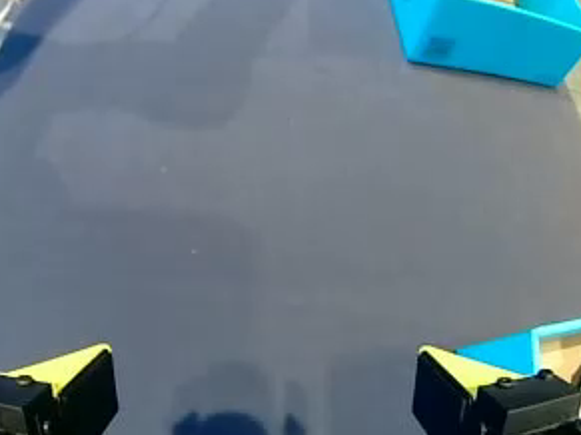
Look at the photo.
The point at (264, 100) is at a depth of 52 cm.
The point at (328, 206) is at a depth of 48 cm.
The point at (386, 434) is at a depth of 39 cm.
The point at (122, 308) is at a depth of 41 cm.
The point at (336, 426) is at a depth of 39 cm.
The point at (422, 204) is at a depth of 49 cm.
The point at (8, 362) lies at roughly 36 cm from the camera.
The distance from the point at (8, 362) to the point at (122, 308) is 15 cm.
